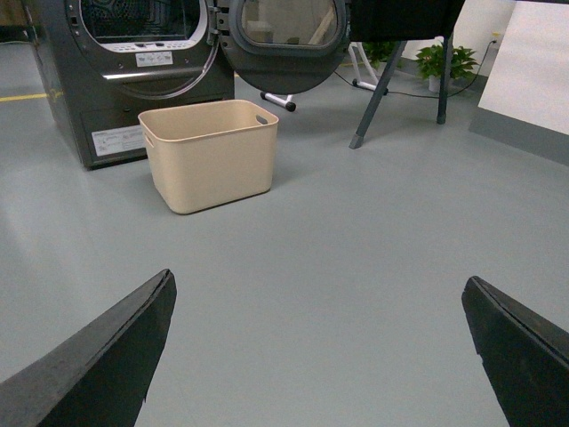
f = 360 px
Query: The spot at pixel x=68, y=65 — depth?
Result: 104.9 centimeters
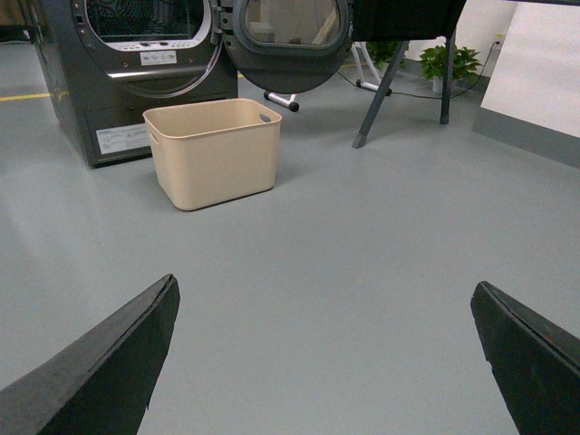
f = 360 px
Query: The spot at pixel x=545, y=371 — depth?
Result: 7.5 centimeters
